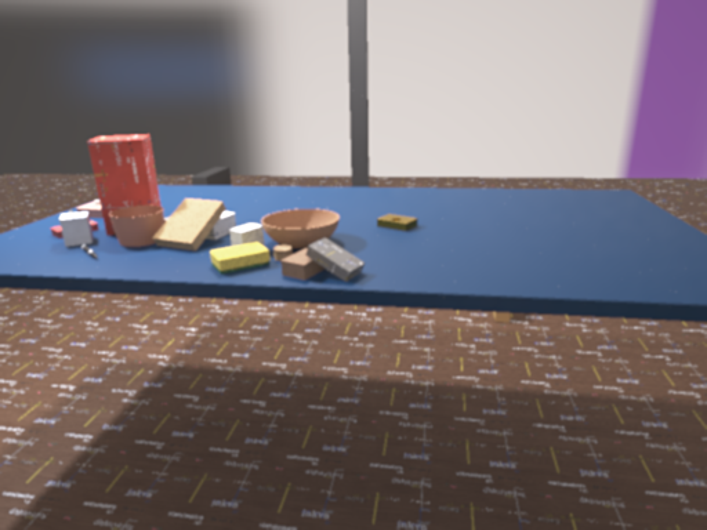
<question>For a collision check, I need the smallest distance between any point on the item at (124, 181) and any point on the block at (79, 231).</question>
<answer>28 millimeters.</answer>
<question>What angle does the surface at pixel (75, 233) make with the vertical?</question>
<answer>0 degrees.</answer>
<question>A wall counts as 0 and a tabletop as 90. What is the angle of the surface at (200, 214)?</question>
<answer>62 degrees.</answer>
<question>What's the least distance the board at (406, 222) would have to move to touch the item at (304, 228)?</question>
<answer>122 millimeters.</answer>
